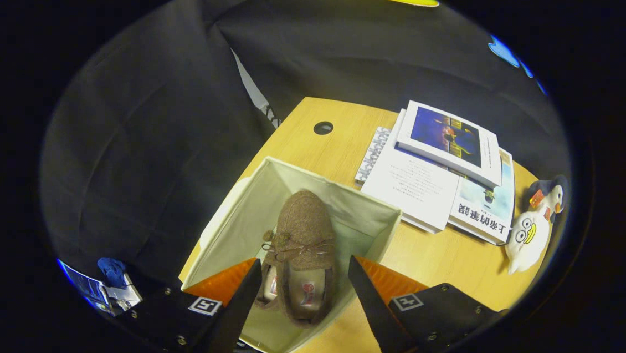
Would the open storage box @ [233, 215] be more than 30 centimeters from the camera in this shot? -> No
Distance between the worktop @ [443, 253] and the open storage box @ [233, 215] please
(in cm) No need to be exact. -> 38 centimeters
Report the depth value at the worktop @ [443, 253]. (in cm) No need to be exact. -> 24 centimeters
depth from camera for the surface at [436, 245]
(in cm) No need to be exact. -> 26 centimeters
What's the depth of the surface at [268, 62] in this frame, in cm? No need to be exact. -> 49 centimeters
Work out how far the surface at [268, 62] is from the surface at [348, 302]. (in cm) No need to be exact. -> 72 centimeters
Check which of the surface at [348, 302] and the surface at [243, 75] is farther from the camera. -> The surface at [243, 75]
